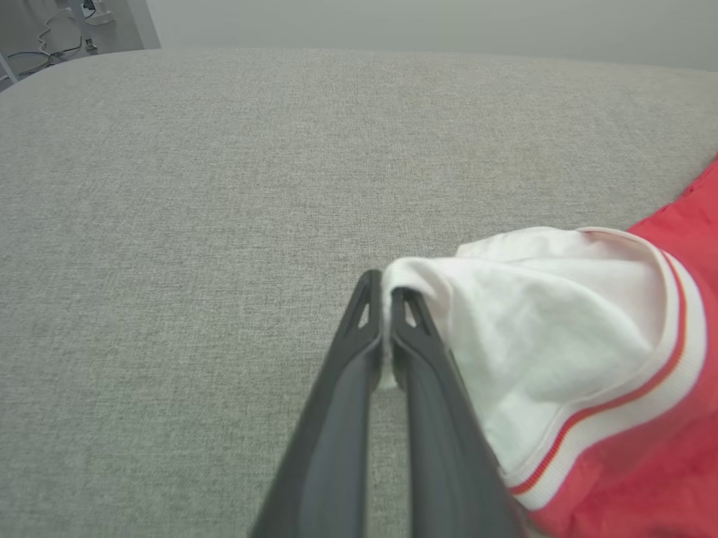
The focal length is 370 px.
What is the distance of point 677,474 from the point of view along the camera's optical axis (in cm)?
12.1

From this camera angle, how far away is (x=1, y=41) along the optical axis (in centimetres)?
133.6

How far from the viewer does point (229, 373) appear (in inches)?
5.86

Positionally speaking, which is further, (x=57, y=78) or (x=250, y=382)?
(x=57, y=78)

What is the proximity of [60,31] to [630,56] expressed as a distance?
1.93m

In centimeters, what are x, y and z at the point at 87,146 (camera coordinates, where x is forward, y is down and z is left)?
(23.9, -8.2, 18.0)

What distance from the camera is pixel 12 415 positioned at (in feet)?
0.46

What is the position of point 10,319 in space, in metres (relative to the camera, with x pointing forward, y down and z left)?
(0.161, 0.023, 0.156)

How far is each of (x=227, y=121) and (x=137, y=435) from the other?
204 mm

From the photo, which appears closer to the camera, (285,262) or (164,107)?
(285,262)

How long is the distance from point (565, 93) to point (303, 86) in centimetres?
22.0

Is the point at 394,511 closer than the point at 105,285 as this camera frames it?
Yes

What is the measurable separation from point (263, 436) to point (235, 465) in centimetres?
1.3

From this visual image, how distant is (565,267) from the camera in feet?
0.42

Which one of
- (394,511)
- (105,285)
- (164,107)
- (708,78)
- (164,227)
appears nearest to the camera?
(394,511)

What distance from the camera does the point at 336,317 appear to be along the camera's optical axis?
162 millimetres

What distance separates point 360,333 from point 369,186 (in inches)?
5.69

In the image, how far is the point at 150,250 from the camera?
18.4 cm

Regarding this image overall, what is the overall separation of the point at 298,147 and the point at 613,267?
0.614 feet

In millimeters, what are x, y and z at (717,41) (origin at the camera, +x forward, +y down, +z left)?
(550, -387, -610)

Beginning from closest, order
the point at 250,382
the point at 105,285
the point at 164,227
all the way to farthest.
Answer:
the point at 250,382
the point at 105,285
the point at 164,227

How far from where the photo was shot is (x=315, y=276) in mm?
174

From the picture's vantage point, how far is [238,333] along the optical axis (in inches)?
6.23
